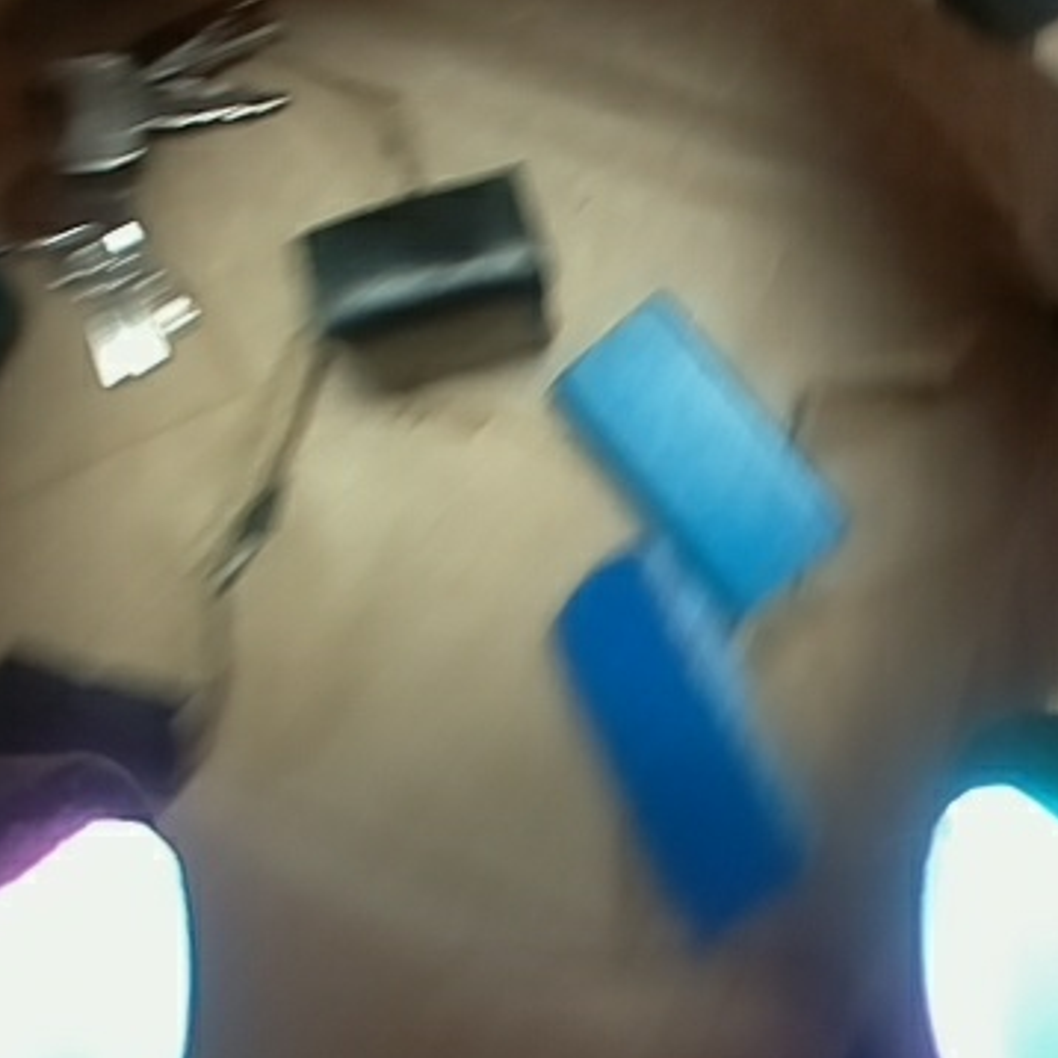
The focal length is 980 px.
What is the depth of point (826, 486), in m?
0.22
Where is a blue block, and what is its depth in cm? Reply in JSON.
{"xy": [657, 678], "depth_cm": 20.9}
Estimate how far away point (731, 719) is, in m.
0.21
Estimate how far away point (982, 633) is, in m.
0.21
